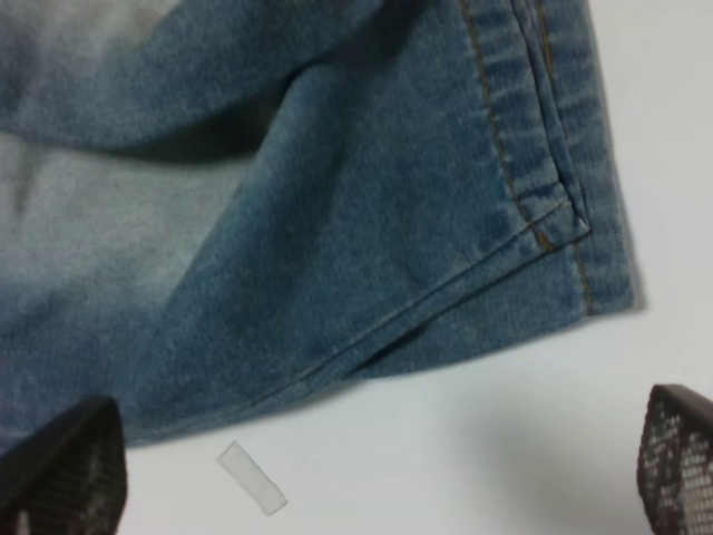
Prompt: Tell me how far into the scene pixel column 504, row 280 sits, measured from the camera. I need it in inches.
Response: 9.3 in.

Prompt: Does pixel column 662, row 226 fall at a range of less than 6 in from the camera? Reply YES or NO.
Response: NO.

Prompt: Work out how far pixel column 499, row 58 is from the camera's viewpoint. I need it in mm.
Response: 228 mm.

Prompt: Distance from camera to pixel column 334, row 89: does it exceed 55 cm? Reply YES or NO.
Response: NO.

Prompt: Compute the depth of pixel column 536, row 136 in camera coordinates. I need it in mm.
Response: 232 mm.

